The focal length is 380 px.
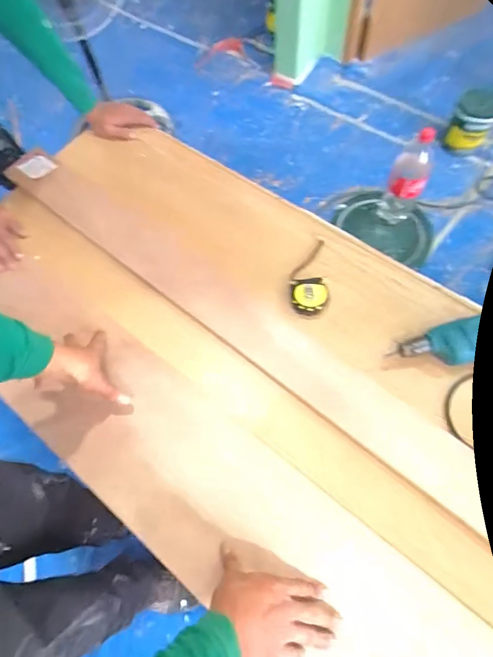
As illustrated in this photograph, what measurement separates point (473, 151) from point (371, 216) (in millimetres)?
816

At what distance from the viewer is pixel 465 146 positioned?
5.353 feet

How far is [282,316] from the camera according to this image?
2.343 ft

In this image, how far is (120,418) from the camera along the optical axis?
65.1 centimetres

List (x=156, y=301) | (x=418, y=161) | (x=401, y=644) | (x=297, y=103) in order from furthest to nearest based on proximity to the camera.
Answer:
(x=297, y=103) → (x=418, y=161) → (x=156, y=301) → (x=401, y=644)

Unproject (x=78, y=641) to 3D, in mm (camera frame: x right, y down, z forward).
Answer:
(-259, 483, 582)

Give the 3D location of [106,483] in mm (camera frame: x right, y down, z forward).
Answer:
(-230, 254, 619)

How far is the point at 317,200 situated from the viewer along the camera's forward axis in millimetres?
1643

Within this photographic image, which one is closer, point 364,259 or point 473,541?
point 473,541

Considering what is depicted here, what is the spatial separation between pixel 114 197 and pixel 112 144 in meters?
0.17

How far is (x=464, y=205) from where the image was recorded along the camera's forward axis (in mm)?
1629

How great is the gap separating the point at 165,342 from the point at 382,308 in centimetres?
41.9

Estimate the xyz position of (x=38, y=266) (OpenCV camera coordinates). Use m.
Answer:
(-0.438, -0.131, 0.795)

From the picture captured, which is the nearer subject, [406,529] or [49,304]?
[406,529]

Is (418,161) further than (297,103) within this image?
No

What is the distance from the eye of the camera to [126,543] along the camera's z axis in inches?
43.05

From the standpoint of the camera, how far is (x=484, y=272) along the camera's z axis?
142.5cm

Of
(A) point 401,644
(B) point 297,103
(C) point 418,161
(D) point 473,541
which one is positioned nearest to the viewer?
(A) point 401,644

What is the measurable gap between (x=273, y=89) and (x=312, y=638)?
7.316ft

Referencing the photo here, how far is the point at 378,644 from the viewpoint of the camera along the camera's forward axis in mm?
495

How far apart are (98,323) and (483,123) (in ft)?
5.68

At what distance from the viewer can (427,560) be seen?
54.9cm

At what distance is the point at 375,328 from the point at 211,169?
525 mm
